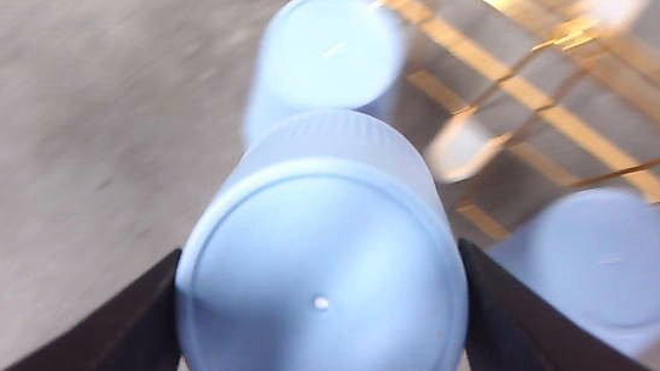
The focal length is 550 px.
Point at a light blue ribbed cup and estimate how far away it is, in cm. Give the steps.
Position in the image: (323, 296)
Endpoints: (179, 268), (462, 268)
Apparent size = 462 - 179 = 283 px
Real size: about 5.4 cm
Depth = focal length * real size / apparent size = 550 * 5.4 / 283 = 10.5 cm
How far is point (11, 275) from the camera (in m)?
0.352
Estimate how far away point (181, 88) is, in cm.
38.4
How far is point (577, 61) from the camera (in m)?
0.195
